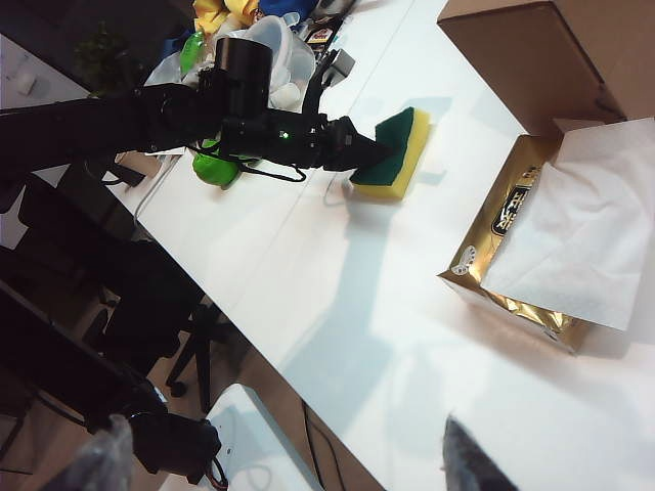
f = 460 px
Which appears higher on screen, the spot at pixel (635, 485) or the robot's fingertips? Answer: the robot's fingertips
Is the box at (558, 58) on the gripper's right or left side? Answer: right
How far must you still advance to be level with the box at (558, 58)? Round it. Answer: around 9 in
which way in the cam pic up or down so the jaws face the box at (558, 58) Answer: up
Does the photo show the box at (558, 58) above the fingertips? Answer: yes
